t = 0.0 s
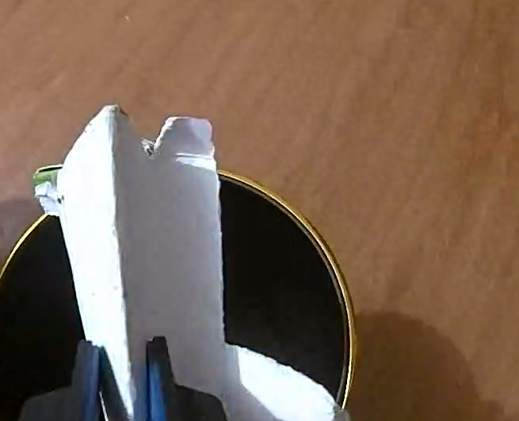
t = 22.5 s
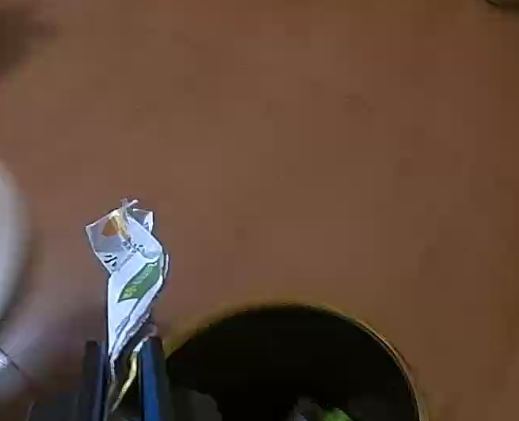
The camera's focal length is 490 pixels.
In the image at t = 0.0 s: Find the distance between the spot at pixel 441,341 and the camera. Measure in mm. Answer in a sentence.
Judging by eye, the spot at pixel 441,341 is 538 millimetres from the camera.
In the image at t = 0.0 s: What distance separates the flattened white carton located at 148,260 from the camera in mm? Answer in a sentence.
Judging by eye, the flattened white carton located at 148,260 is 128 millimetres from the camera.
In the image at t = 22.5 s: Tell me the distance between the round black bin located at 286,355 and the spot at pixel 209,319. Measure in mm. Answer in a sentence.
From the round black bin located at 286,355 to the spot at pixel 209,319 it is 116 millimetres.
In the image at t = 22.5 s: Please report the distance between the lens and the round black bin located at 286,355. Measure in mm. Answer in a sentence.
The distance between the camera and the round black bin located at 286,355 comes out to 479 millimetres.
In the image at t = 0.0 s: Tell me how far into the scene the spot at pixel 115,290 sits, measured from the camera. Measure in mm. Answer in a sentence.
The range from the camera to the spot at pixel 115,290 is 115 millimetres.
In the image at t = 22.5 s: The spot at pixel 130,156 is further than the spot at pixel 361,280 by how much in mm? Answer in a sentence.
Seen from the camera, the spot at pixel 130,156 lies further off than the spot at pixel 361,280 by about 180 millimetres.
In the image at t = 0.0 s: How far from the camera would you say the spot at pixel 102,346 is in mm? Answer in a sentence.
The distance from the camera to the spot at pixel 102,346 is 114 millimetres.
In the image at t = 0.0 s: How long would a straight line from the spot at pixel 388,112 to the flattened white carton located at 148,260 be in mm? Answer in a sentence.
Between the spot at pixel 388,112 and the flattened white carton located at 148,260, the distance is 589 millimetres.
